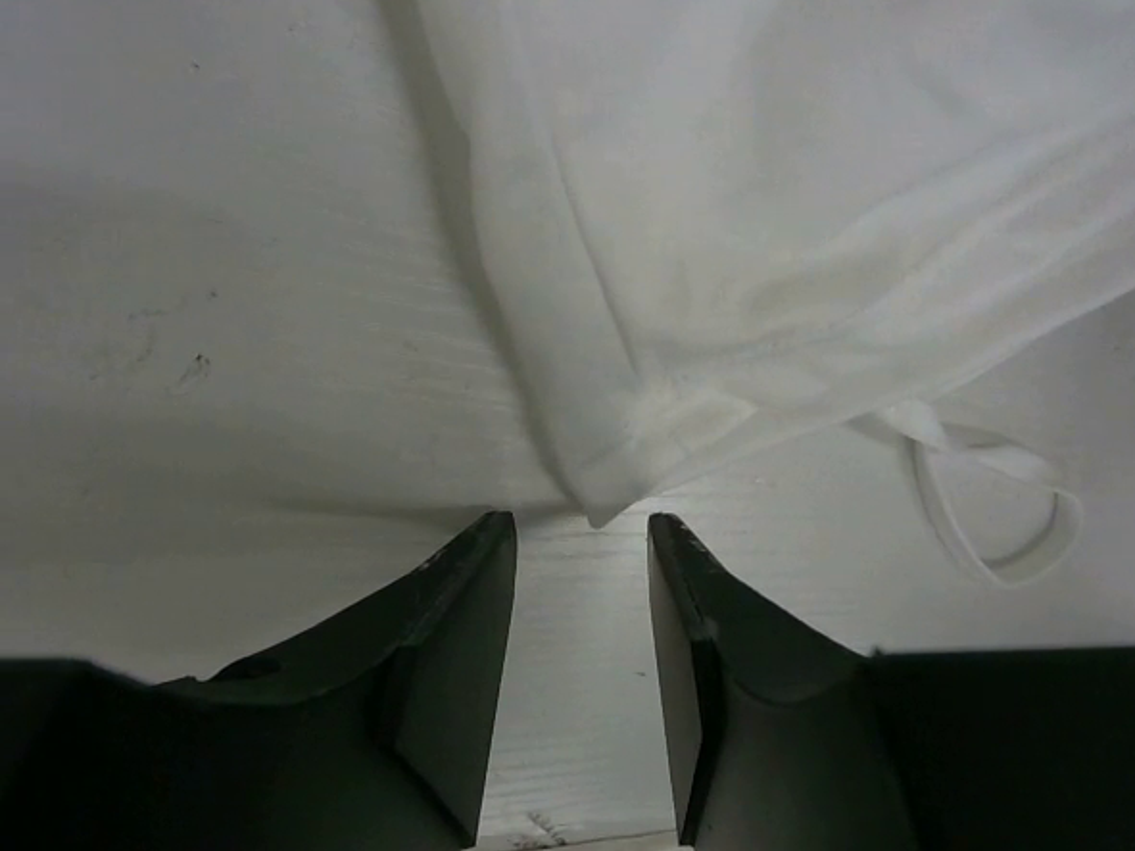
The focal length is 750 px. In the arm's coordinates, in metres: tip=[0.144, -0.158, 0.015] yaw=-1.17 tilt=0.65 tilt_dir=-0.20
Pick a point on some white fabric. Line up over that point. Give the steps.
White fabric: pixel (778, 204)
Where the gripper would land: (560, 511)
Error right in the picture ~ 0.048 m
Error up in the picture ~ 0.061 m
Picture right, in the arm's axes = (cos(yaw), sin(yaw)) = (cos(-1.17), sin(-1.17)) = (0.390, -0.921)
Picture up, in the arm's axes = (-sin(yaw), cos(yaw)) = (0.921, 0.390)
Move = error right * picture right + error up * picture up = 0.048 * (0.390, -0.921) + 0.061 * (0.921, 0.390) = (0.075, -0.020) m
Goal = tip + move = (0.144, -0.158) + (0.075, -0.020) = (0.219, -0.178) m
Length of the move = sqrt(0.075**2 + (-0.020)**2) = 0.078 m
Lined up already (within 0.02 m)? 0.078 >= 0.02, so no
